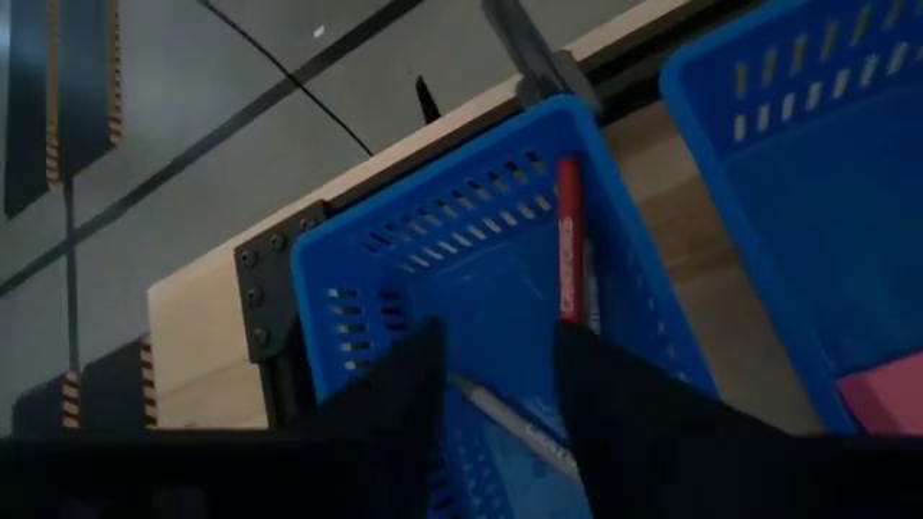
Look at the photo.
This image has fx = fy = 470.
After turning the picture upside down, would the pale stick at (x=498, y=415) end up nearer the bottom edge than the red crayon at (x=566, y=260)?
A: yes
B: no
B: no
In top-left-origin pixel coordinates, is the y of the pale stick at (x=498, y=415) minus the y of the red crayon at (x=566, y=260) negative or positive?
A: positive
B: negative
A: positive
